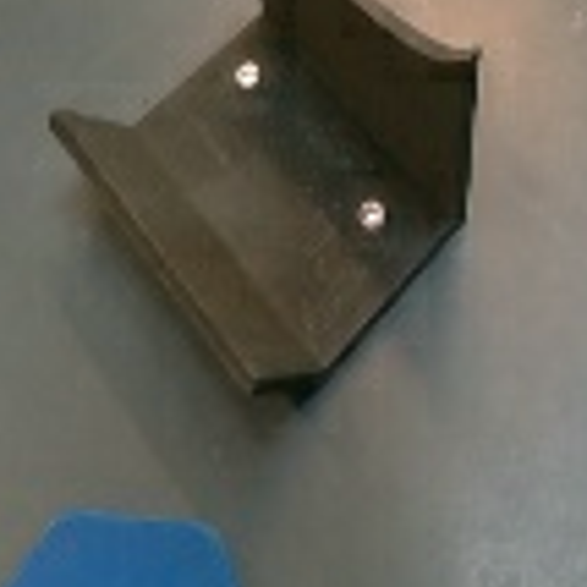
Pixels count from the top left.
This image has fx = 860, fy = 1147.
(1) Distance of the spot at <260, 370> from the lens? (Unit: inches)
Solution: 11.2 in.
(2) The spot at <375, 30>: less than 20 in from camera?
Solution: Yes.
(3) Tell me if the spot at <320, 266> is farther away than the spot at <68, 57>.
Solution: No.
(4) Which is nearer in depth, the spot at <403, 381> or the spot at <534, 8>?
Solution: The spot at <403, 381>.
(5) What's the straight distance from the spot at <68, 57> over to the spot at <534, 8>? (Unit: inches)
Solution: 8.3 in.
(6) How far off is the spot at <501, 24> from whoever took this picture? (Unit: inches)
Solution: 14.8 in.
